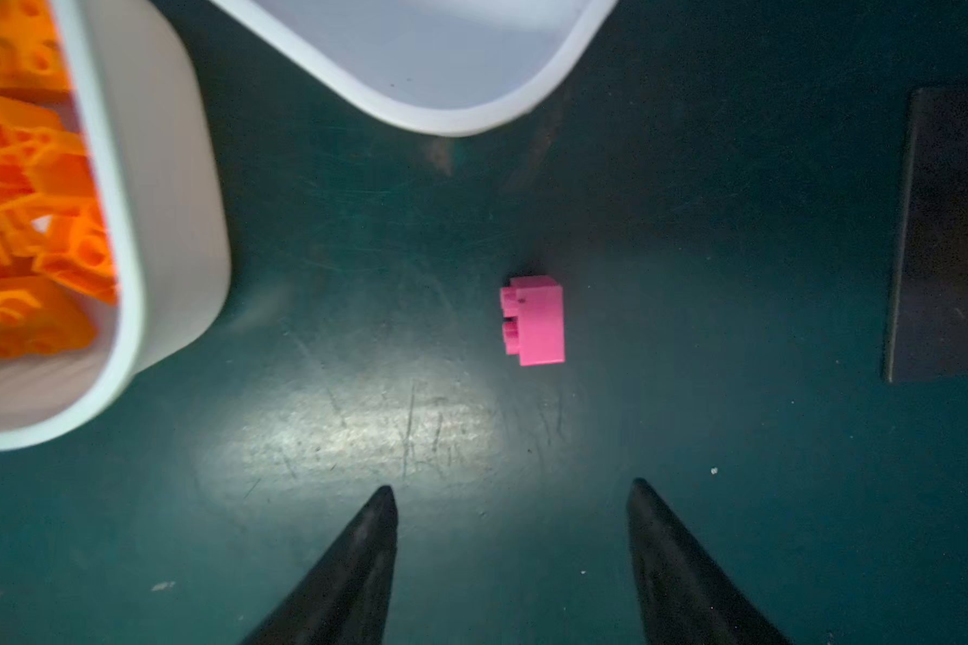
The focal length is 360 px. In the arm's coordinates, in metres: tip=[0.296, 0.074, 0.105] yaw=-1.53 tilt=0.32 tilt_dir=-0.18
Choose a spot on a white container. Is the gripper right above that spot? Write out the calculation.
White container: at (136, 95)
Spot straight below the gripper: (486, 372)
Error right in the picture ≈ -0.111 m
Error up in the picture ≈ 0.105 m
Picture right, in the arm's axes = (cos(yaw), sin(yaw)) = (cos(-1.53), sin(-1.53)) = (0.041, -0.999)
Picture up, in the arm's axes = (-sin(yaw), cos(yaw)) = (0.999, 0.041)
Move = error right · picture right + error up · picture up = -0.111 · (0.041, -0.999) + 0.105 · (0.999, 0.041) = (0.100, 0.115) m
New position = tip + move = (0.296, 0.074) + (0.100, 0.115) = (0.396, 0.189) m
Length of the move = √(0.100² + 0.115²) = 0.152 m
Lined up (within 0.02 m)? 0.152 ≥ 0.02, so no
